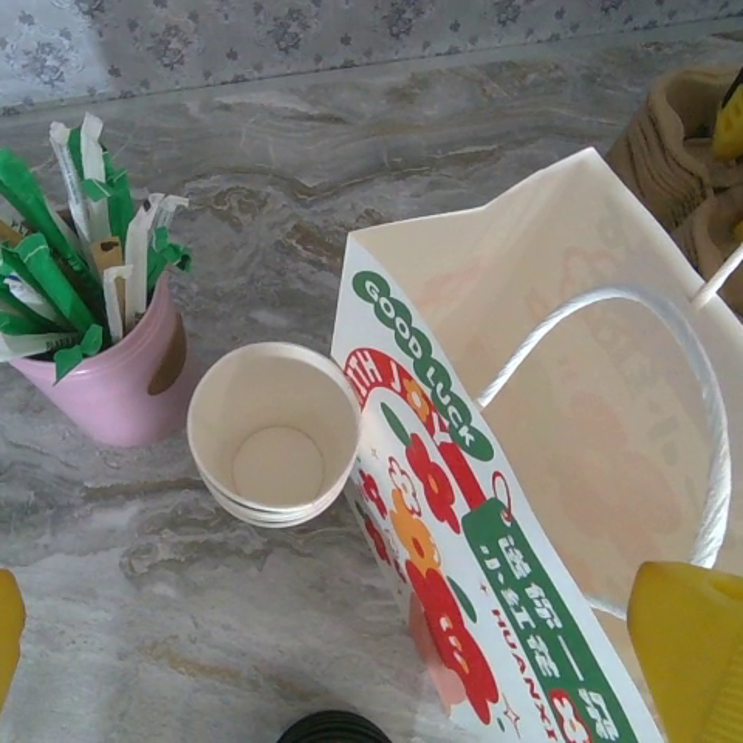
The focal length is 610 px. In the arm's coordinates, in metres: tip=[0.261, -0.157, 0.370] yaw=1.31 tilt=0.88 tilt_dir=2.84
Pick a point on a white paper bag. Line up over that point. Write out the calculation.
White paper bag: pixel (539, 466)
Spot straight below the gripper: (299, 641)
Offset right in the image ≈ 0.151 m
Offset up in the image ≈ 0.101 m
Image right, in the arm's axes = (cos(yaw), sin(yaw)) = (cos(1.31), sin(1.31)) = (0.258, 0.966)
Image up, in the arm's axes = (-sin(yaw), cos(yaw)) = (-0.966, 0.258)
Move = offset right · image right + offset up · image up = 0.151 · (0.258, 0.966) + 0.101 · (-0.966, 0.258) = (-0.059, 0.172) m
New position = tip + move = (0.261, -0.157) + (-0.059, 0.172) = (0.202, 0.015) m
Distance to move = √((-0.059)² + 0.172²) = 0.182 m
Lined up before the move (within 0.02 m)? 0.182 ≥ 0.02, so no
